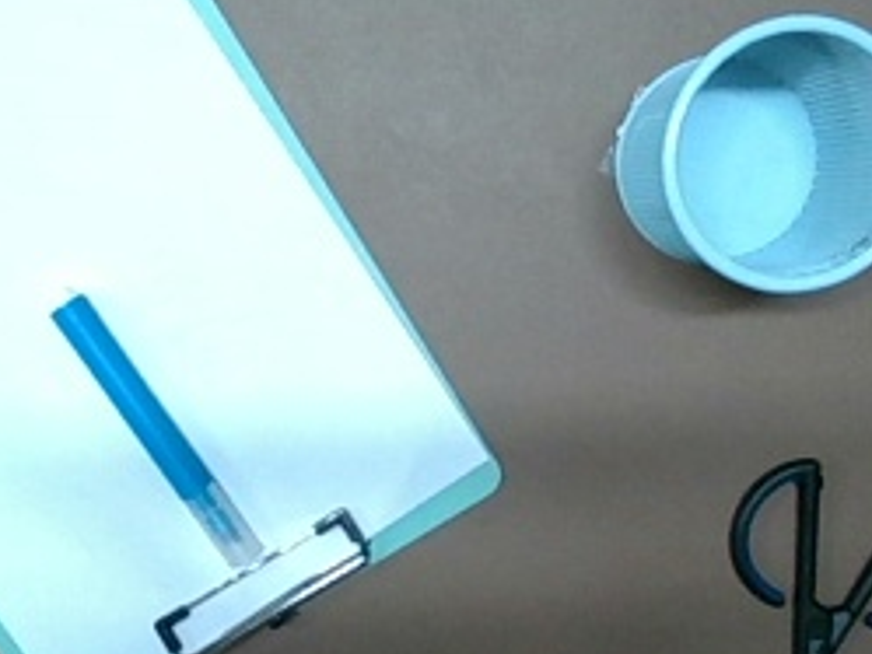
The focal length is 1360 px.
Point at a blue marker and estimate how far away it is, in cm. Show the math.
Location: (78, 320)
Edges: (66, 305), (252, 564)
Apparent size = √((252 - 66)² + (564 - 305)²) = 319 px
True size ≈ 12.9 cm
Depth = focal length · true size / apparent size = 1360 · 12.9 / 319 = 55.0 cm
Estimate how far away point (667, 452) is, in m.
0.564
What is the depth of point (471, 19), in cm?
53.2
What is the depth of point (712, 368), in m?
0.558
